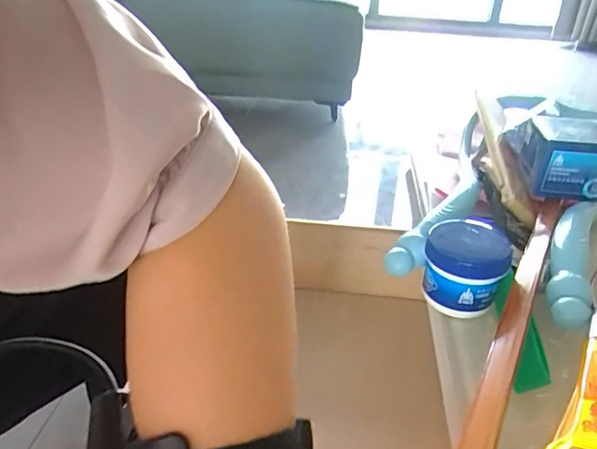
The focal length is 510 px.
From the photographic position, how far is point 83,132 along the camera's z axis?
174mm

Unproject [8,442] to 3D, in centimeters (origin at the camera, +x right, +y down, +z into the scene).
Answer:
(-39.4, 29.6, 68.8)

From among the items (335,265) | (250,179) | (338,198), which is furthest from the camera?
(338,198)

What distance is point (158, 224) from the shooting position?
20.3 cm

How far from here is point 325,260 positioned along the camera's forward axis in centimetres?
64.7

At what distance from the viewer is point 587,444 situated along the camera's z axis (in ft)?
0.66

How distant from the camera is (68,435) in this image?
699 millimetres

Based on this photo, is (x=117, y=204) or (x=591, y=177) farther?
(x=591, y=177)

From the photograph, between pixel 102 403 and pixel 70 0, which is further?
pixel 102 403

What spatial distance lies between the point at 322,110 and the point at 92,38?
1896mm

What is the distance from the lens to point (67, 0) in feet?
0.61

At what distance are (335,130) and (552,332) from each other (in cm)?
175.8

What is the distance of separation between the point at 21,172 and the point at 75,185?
1.8 centimetres

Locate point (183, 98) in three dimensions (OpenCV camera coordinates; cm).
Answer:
(-4.2, -4.6, 18.8)

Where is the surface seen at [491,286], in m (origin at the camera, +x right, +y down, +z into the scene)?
(0.116, 0.037, 0.301)

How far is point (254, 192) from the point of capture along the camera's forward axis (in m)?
0.23

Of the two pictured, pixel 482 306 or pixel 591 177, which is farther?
pixel 591 177

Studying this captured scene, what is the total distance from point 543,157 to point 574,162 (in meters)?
0.02

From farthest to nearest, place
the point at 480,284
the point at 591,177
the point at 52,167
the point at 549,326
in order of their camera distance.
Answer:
the point at 591,177
the point at 549,326
the point at 480,284
the point at 52,167

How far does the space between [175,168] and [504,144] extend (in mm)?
324

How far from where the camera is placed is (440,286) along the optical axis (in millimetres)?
309

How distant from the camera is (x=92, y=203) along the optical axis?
0.572ft
